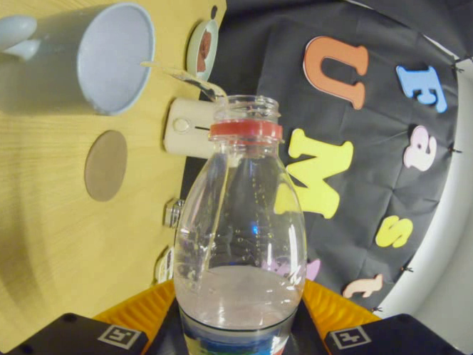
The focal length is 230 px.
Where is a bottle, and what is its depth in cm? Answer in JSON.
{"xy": [241, 237], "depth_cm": 8.7}
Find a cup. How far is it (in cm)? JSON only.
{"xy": [64, 69], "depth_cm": 7.7}
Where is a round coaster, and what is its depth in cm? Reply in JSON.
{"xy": [105, 162], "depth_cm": 28.3}
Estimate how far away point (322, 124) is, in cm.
81.7
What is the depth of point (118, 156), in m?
0.315
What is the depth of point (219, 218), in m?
0.090
